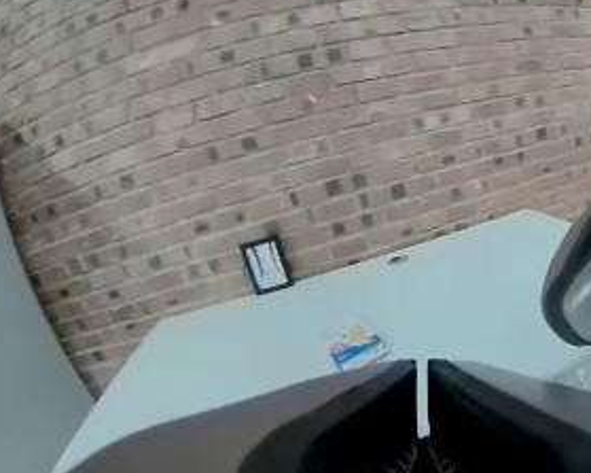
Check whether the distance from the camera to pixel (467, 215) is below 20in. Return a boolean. false
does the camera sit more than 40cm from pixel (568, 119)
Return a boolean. true
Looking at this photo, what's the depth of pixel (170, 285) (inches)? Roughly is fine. 40in
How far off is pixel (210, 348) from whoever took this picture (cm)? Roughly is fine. 76cm
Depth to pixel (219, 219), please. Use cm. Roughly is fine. 94cm
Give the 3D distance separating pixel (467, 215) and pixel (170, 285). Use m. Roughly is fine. 0.93m
